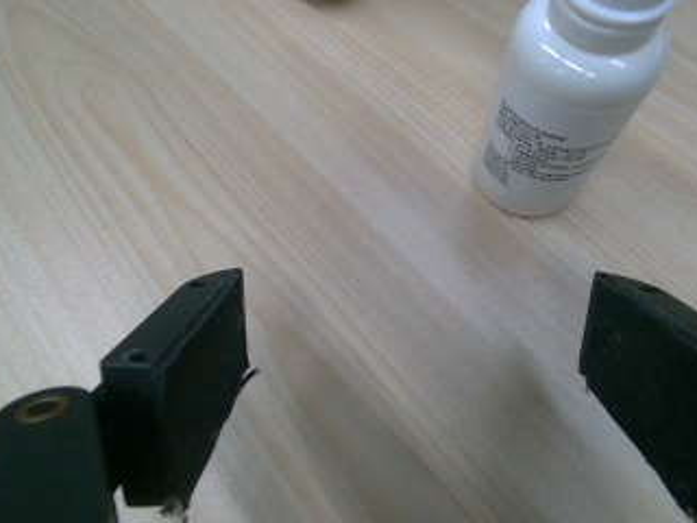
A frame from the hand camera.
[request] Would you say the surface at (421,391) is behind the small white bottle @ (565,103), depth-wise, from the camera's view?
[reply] Yes
